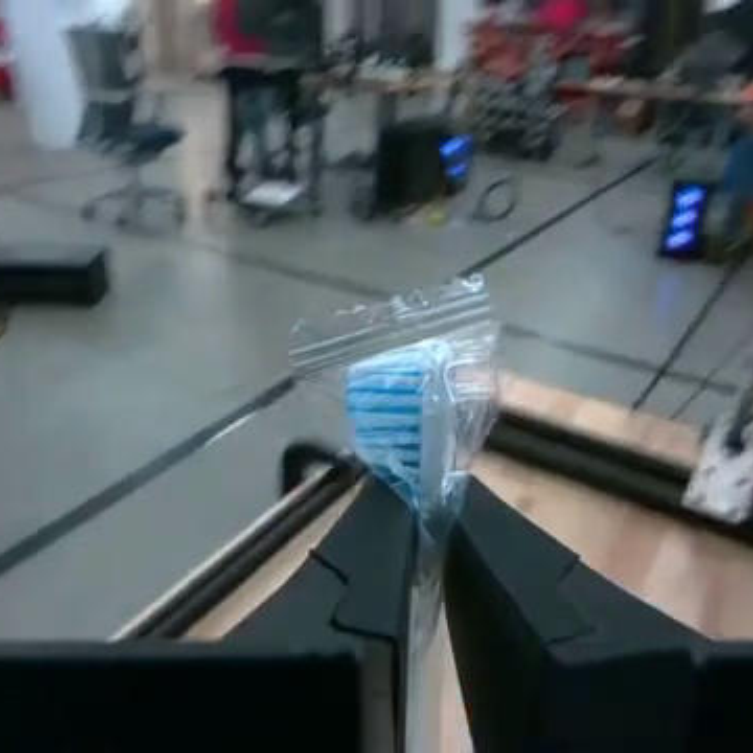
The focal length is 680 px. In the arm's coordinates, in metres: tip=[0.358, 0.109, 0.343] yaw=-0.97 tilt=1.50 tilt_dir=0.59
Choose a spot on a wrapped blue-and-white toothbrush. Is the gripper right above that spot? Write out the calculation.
Wrapped blue-and-white toothbrush: pixel (408, 398)
Where the gripper would land: (424, 500)
Gap right in the picture ≈ -0.005 m
Gap up in the picture ≈ -0.002 m
Picture right, in the arm's axes = (cos(yaw), sin(yaw)) = (cos(-0.97), sin(-0.97)) = (0.565, -0.825)
Picture up, in the arm's axes = (-sin(yaw), cos(yaw)) = (0.825, 0.565)
Move = gap right × picture right + gap up × picture up = -0.005 × (0.565, -0.825) + (-0.002) × (0.825, 0.565) = (-0.004, 0.003) m
Goal = tip + move = (0.358, 0.109) + (-0.004, 0.003) = (0.354, 0.112) m
Length of the move = √((-0.004)² + 0.003²) = 0.005 m
Lined up (within 0.02 m)? 0.005 < 0.02, so yes
